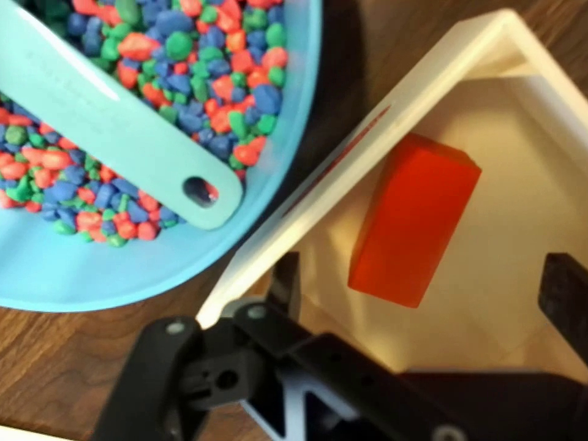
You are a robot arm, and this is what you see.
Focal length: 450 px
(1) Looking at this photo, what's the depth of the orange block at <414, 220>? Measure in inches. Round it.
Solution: 6 in.
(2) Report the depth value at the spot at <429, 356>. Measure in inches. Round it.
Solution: 8 in.
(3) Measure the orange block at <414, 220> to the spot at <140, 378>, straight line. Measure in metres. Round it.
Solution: 0.10 m.
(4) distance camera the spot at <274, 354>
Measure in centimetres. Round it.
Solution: 10 cm.
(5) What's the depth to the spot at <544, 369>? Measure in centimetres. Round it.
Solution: 19 cm.
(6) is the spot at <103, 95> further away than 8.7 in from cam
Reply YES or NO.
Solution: NO.
